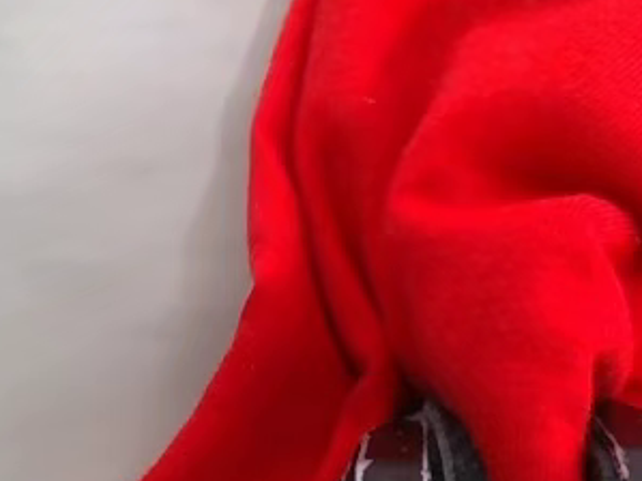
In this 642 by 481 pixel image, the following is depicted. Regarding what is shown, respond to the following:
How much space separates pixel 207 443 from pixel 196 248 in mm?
33

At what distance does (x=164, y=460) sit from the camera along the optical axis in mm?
97

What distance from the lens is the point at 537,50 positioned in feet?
0.289

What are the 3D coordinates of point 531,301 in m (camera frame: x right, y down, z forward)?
(0.019, 0.005, 0.074)

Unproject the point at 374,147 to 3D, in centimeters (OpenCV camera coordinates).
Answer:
(0.7, -1.1, 10.1)

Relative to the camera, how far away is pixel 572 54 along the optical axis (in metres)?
0.087

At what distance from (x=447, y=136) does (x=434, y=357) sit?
0.025 metres

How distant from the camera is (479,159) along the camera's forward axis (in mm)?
88

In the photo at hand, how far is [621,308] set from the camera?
0.079 meters

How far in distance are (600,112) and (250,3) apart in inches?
2.55

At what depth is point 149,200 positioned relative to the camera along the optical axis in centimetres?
12.2

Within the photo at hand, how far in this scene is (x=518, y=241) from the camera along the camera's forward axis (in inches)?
3.02

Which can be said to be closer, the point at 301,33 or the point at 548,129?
the point at 548,129

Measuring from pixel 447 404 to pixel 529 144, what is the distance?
0.094 feet

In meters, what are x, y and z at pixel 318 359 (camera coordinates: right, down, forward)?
(0.000, 0.014, 0.100)

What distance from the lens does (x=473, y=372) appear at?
0.238 feet

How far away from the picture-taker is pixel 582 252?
0.256 ft
